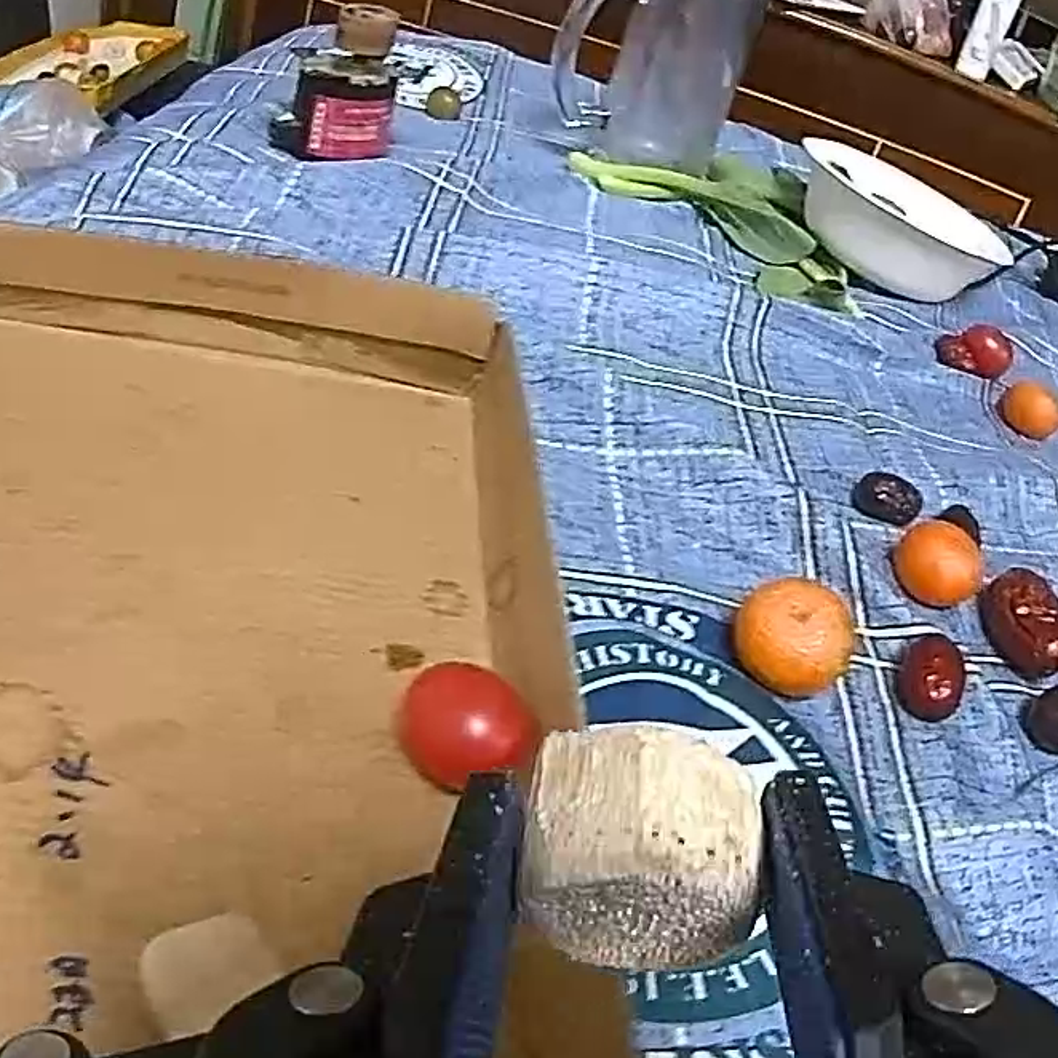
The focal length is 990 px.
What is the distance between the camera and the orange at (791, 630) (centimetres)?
28.3
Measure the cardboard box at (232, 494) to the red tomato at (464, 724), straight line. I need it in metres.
0.116
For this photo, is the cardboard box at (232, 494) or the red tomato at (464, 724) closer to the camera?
red tomato
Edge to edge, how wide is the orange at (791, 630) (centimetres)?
3.6
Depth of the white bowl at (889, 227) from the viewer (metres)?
0.539
